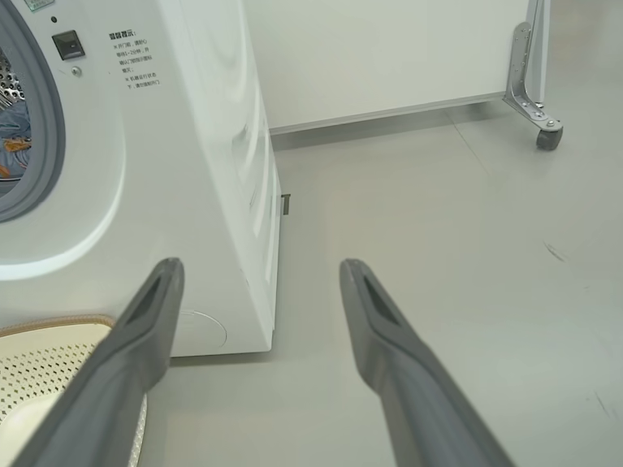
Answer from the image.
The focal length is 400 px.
am i right that the spot at x=103, y=437 is further from camera than the spot at x=363, y=465
Yes or no?
No.

quick check: the spot at x=606, y=421 or the spot at x=413, y=183 closer to cam?
Of the spot at x=606, y=421 and the spot at x=413, y=183, the shallower in depth is the spot at x=606, y=421.

Compared with the spot at x=382, y=449, is the spot at x=150, y=348 closer to the camera? Yes or no?
Yes.

Is the camera more than 0.2 meters away from the spot at x=156, y=150? Yes or no?
Yes.

I want to know how far the spot at x=413, y=183 is from the spot at x=150, y=348.
In the real scene, the spot at x=413, y=183 and the spot at x=150, y=348 are separated by 0.936 meters, point to point.

